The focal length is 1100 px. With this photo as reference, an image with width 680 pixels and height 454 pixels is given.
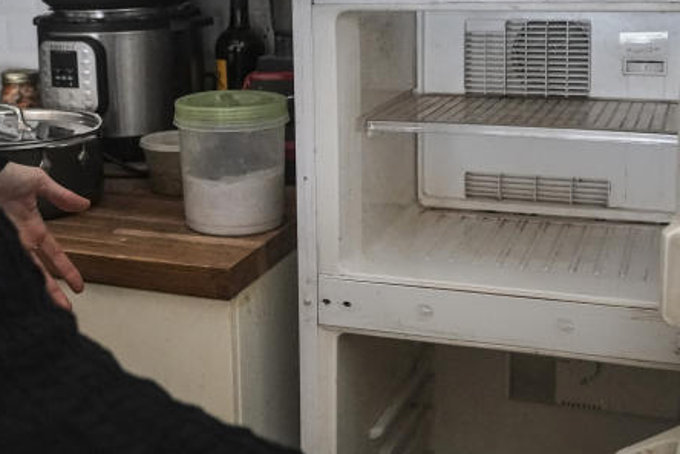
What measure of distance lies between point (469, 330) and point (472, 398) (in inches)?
22.4

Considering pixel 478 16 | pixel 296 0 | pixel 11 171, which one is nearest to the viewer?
pixel 11 171

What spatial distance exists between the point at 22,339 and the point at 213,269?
934mm

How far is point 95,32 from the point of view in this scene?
197 cm

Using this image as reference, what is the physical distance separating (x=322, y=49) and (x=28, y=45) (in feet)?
3.77

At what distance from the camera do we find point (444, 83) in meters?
1.80

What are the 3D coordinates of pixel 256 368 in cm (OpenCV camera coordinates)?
(-13, 21, 168)

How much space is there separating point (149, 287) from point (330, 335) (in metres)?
0.27

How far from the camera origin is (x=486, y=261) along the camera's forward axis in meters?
1.65

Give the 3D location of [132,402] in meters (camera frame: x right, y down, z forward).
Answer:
(-0.12, 0.10, 0.64)

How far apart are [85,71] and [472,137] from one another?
724 millimetres

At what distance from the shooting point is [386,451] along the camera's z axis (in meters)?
1.91

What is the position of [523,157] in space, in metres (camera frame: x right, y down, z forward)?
(0.29, -0.11, 1.80)

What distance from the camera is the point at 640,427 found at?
79.0 inches

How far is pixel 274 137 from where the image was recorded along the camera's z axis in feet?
5.59

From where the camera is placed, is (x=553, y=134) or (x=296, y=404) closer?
(x=553, y=134)

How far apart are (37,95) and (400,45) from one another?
2.92ft

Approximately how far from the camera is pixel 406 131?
1.65 meters

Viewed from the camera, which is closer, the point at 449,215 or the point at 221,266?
the point at 221,266

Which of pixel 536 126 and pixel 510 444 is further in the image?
pixel 510 444

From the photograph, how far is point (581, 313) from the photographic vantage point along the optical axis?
150 centimetres

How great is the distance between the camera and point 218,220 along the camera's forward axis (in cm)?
168

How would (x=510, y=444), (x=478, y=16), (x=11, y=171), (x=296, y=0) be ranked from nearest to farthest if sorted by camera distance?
(x=11, y=171)
(x=296, y=0)
(x=478, y=16)
(x=510, y=444)
